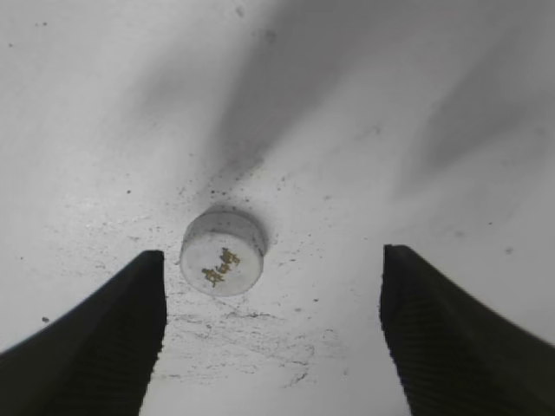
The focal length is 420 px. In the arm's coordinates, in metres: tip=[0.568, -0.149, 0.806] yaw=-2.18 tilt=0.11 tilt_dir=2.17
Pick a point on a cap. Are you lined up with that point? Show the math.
Cap: at (223, 253)
Where the gripper would land: (277, 218)
Gap right in the image: about -0.018 m
Gap up in the image: about -0.005 m
Image right, in the arm's axes = (cos(yaw), sin(yaw)) = (cos(-2.18), sin(-2.18)) = (-0.572, -0.820)
Image up, in the arm's axes = (-sin(yaw), cos(yaw)) = (0.820, -0.572)
Move = gap right * image right + gap up * image up = -0.018 * (-0.572, -0.820) + (-0.005) * (0.820, -0.572) = (0.006, 0.018) m
Goal = tip + move = (0.568, -0.149) + (0.006, 0.018) = (0.574, -0.131) m
Length of the move = sqrt(0.006^2 + 0.018^2) = 0.019 m
Lined up (within 0.02 m)? 0.019 < 0.02, so yes
